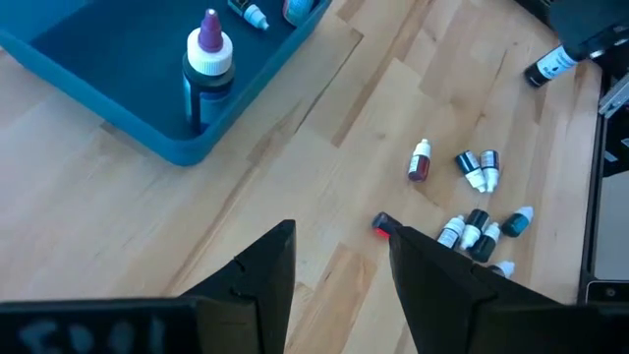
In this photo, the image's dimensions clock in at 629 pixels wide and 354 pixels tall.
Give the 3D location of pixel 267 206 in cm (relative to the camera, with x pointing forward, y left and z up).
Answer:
(27.2, 4.2, -2.2)

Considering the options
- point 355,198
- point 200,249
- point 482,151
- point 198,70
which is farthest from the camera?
point 482,151

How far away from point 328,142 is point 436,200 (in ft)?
0.427

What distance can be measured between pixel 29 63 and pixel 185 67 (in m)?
0.127

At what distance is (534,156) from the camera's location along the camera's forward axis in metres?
0.412

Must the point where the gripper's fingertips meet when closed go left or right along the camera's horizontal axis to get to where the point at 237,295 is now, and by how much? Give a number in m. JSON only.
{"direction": "left", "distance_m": 0.025}

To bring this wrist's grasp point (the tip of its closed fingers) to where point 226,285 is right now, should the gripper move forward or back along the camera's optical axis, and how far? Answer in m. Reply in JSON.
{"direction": "back", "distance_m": 0.047}

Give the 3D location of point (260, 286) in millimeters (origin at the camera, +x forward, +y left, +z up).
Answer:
(62, 11, -21)

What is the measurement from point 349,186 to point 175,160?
154 mm

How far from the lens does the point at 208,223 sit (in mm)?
252

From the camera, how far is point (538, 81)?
45.5 centimetres

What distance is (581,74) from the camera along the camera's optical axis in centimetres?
52.1

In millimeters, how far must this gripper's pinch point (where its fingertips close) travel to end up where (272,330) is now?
47

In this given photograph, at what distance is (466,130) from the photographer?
0.386 metres

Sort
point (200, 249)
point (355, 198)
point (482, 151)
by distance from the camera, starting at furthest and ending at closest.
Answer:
point (482, 151) → point (355, 198) → point (200, 249)

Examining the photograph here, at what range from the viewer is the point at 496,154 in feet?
1.193

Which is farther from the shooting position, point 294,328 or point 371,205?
point 371,205

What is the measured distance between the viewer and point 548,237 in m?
0.373

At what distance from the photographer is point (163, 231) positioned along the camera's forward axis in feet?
0.785

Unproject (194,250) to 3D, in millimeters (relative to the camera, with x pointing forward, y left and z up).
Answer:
(242, 94, -53)

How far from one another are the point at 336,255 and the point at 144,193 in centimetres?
16.3

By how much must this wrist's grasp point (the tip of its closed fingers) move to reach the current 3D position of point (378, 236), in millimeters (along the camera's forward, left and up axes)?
(188, -47, -33)

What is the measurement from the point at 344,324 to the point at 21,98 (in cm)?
30.4

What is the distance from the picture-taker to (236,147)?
0.280 m

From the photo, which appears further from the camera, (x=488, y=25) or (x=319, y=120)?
(x=488, y=25)

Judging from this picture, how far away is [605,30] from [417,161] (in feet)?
0.697
